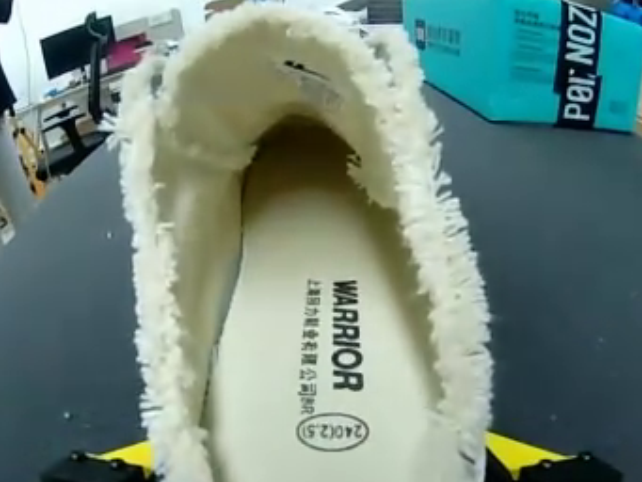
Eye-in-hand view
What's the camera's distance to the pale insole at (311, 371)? ~9.7cm
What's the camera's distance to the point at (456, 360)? ~7.0cm
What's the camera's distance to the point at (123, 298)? ~17.9cm
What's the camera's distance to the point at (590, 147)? ~32.5cm
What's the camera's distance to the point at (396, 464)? ~7.3cm
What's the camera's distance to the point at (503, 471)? ~7.1cm
